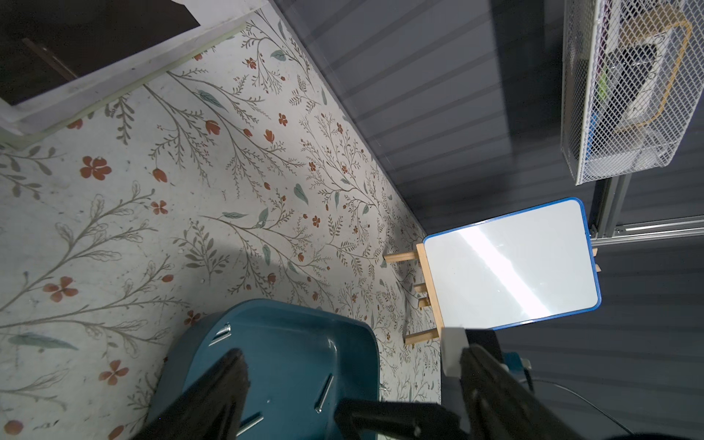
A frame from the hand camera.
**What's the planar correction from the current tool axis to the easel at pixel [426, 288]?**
Right 149 millimeters, down 243 millimeters

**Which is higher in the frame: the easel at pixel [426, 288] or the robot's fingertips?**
The easel at pixel [426, 288]

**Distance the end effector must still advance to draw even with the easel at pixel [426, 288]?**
314 millimeters

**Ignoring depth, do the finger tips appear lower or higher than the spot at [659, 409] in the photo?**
Higher

